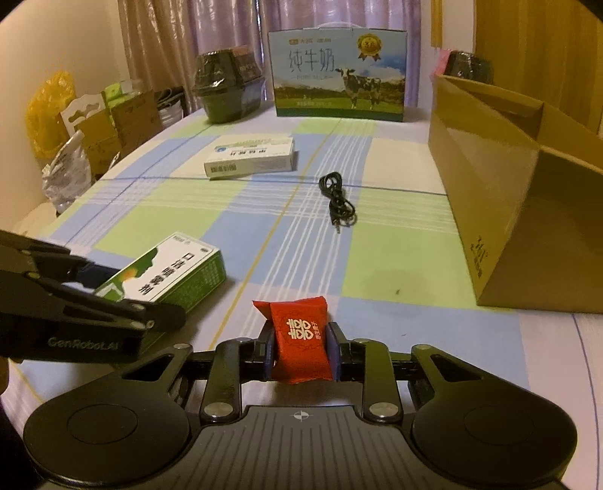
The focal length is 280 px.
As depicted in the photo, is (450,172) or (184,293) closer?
(184,293)

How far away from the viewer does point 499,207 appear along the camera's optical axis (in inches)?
6.16

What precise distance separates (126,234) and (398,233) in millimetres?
307

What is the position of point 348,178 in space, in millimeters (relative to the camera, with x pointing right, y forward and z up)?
(61, 342, 103)

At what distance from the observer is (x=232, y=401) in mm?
60

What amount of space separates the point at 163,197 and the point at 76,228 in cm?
15.1

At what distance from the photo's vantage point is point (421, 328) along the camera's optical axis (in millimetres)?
181

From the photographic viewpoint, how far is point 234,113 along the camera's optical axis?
563 millimetres

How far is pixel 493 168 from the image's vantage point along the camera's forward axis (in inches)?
6.42

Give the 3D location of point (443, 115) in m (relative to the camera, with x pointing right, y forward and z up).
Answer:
(0.187, 0.301, 0.191)

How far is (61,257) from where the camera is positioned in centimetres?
14.3

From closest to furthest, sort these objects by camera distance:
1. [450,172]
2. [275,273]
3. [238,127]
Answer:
1. [275,273]
2. [450,172]
3. [238,127]

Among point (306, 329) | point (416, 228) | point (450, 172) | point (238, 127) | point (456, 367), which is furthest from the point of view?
point (238, 127)

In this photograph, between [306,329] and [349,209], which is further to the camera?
[349,209]

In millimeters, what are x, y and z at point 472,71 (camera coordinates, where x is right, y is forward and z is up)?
(311, 353, 343)

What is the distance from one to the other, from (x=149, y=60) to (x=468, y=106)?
79.40 inches

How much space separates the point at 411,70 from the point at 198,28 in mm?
1203

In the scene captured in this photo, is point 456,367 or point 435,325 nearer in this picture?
point 456,367

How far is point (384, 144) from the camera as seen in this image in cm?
42.3

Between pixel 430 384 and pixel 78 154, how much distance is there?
1.342 metres

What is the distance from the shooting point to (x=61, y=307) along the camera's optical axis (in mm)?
83

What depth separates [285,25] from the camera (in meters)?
1.088

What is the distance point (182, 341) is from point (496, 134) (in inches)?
10.68
